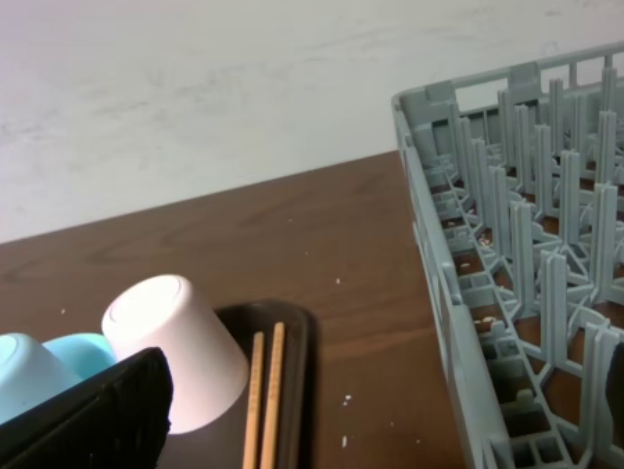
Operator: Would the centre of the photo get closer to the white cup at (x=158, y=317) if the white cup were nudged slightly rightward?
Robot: yes
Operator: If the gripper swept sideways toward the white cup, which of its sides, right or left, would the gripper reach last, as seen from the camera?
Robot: left
